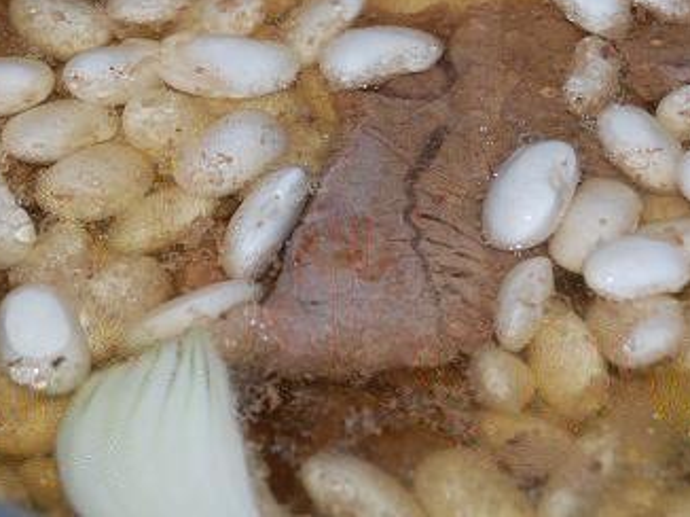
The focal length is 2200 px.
(1) Find out if the sliced beef at pixel (415,208) is farther than 600 mm from the camera
Solution: No
(2) Find out if pixel (405,293) is farther than 480 mm from the camera
Solution: No
(3) Find out if pixel (66,107) is farther than 800 mm from the camera
Solution: No
(4) Find out if pixel (214,357) is farther than 400 mm from the camera
Solution: No
(5) Find out if pixel (70,369) is farther than 200 mm from the camera
Solution: Yes
